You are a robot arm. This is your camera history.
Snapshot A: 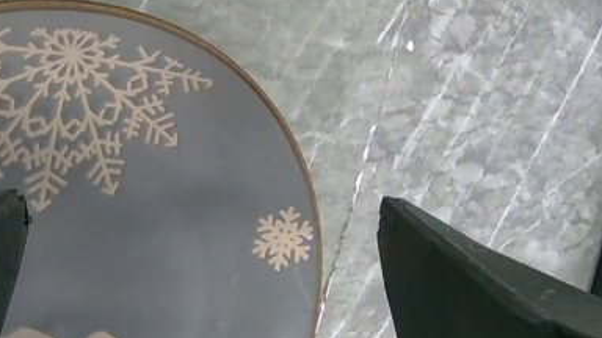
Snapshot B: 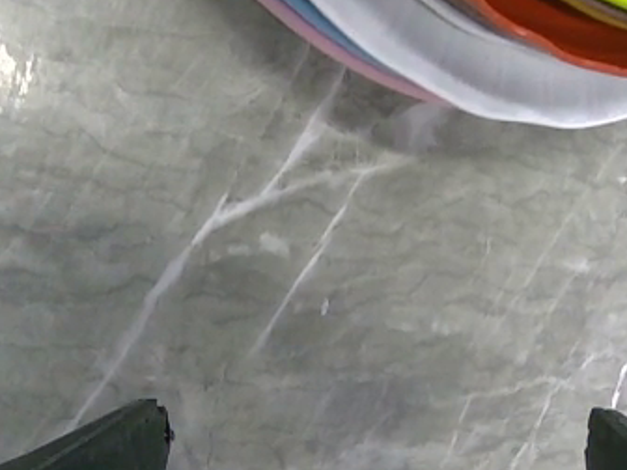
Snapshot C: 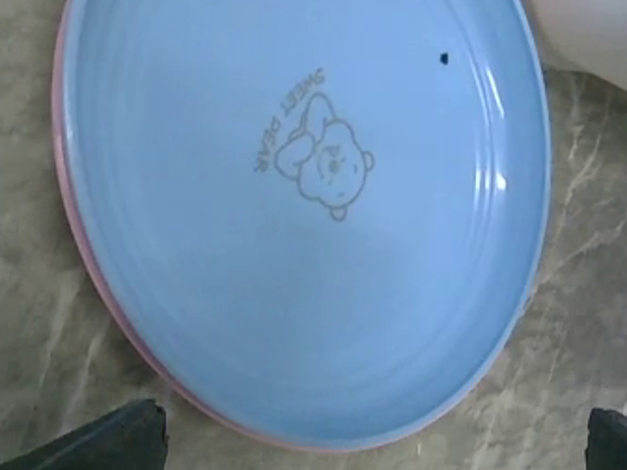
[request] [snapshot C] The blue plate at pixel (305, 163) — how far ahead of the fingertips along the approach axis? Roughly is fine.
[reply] Around 12 centimeters to go.
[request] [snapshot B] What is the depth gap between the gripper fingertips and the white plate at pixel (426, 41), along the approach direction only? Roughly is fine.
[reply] Roughly 6 centimeters ahead of the tips.
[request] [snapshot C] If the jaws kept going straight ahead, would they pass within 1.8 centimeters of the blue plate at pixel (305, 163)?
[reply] no
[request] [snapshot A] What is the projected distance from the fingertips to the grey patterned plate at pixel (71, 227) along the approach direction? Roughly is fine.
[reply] 2 centimeters more.
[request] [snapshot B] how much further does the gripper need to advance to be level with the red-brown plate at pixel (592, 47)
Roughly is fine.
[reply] 5 centimeters or so.
